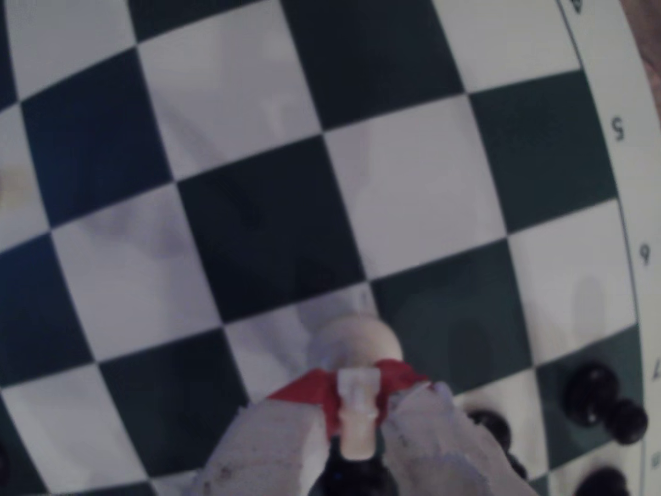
Measured from the camera, the knight at (358, 415) is eleven centimetres away.
In camera coordinates, the spot at pixel (56, 220) has a depth of thirteen centimetres.
The range from the camera to the spot at pixel (40, 466) is fourteen centimetres.
The vector from the spot at pixel (260, 313) to the knight at (358, 415) has a length of four centimetres.
The camera is separated from the spot at pixel (260, 313) by fourteen centimetres.
In camera coordinates, the spot at pixel (353, 357) has a depth of twelve centimetres.
Between the spot at pixel (43, 81) and the spot at pixel (56, 220), the distance is four centimetres.
